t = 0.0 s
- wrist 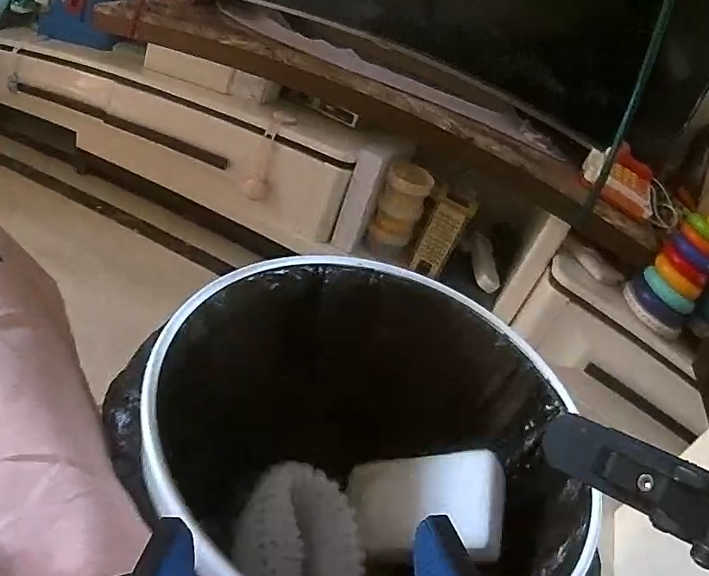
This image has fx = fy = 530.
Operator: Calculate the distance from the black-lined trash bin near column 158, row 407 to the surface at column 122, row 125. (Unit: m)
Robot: roughly 1.106 m
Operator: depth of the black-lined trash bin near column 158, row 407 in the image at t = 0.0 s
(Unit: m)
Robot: roughly 0.177 m
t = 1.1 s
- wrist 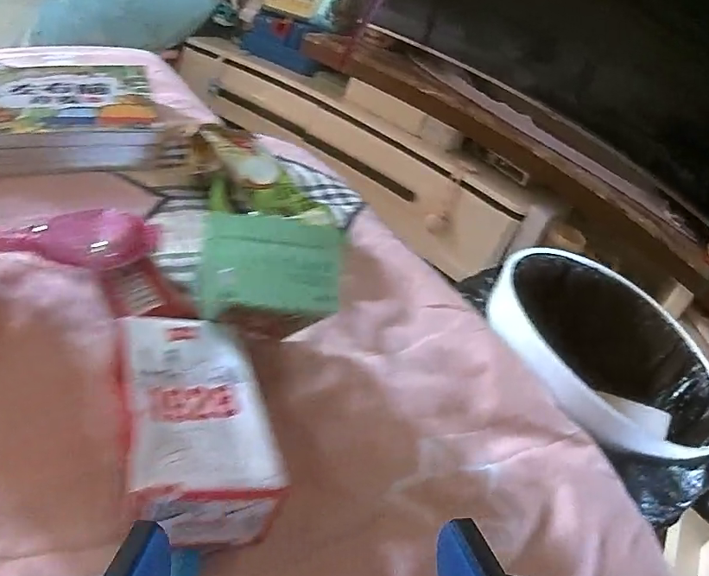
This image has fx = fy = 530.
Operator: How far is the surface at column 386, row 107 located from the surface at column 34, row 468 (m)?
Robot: roughly 1.230 m
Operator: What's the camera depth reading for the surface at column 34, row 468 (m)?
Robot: roughly 0.169 m
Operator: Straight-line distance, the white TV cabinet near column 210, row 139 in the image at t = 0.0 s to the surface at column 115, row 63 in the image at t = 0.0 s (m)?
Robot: roughly 0.339 m
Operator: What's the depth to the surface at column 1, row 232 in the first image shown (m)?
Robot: roughly 0.269 m
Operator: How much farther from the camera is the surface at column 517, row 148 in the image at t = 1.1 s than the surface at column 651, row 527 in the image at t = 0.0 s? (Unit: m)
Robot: 0.419 m
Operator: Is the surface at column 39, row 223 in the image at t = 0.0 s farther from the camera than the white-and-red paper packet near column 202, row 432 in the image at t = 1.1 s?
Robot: yes
